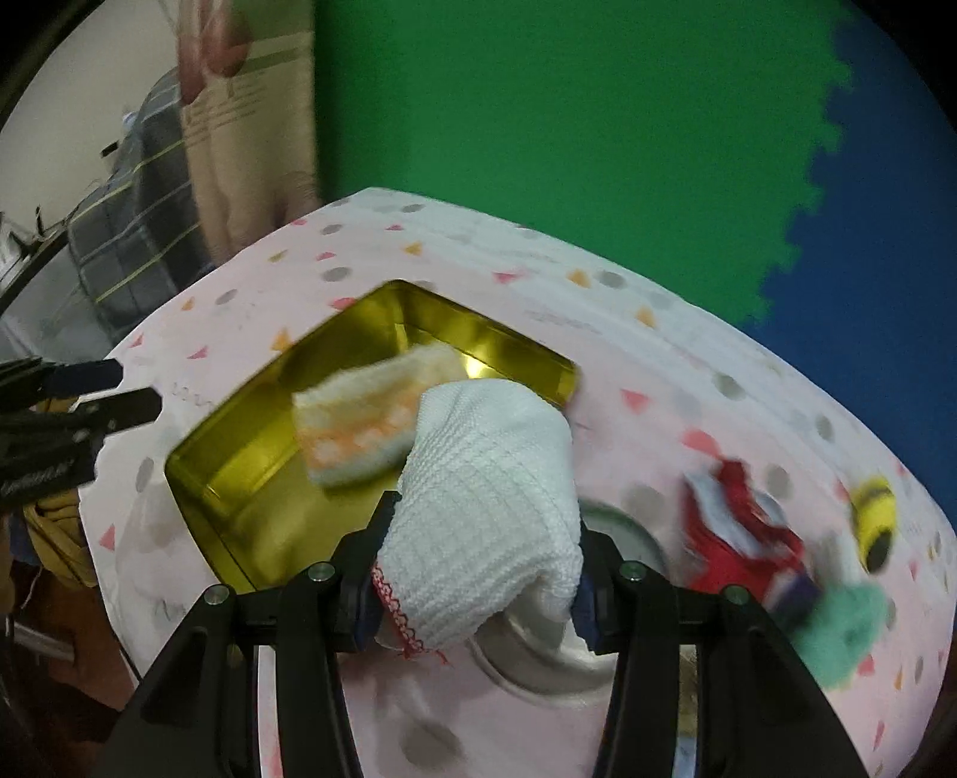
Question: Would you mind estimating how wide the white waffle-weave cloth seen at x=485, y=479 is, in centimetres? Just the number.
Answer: 4.9

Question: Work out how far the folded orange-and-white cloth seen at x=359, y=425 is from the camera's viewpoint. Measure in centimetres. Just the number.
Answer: 22.5

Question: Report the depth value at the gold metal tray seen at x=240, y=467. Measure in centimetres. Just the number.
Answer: 23.1

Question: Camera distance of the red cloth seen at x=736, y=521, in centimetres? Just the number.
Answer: 17.4

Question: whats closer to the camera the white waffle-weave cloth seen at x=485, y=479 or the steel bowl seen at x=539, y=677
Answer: white waffle-weave cloth

